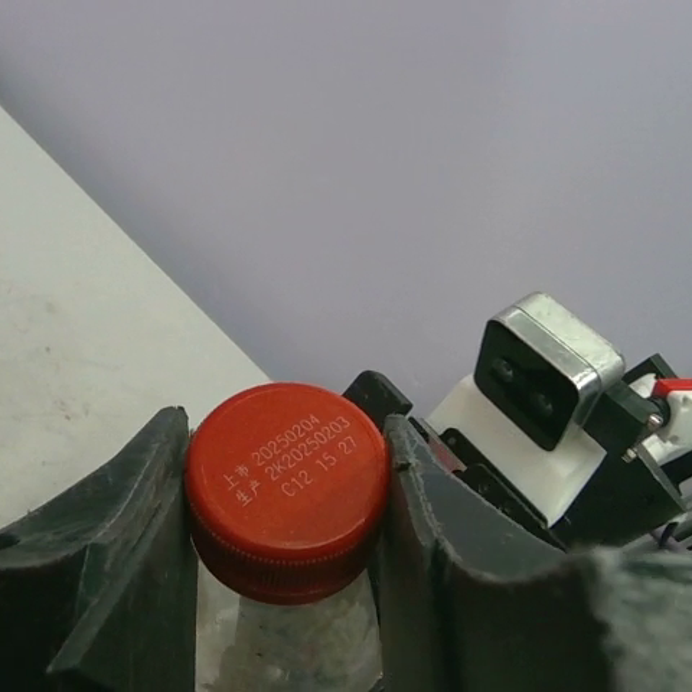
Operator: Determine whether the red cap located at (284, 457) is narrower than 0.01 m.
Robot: No.
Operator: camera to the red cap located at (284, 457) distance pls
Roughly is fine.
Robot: Looks like 11 cm.
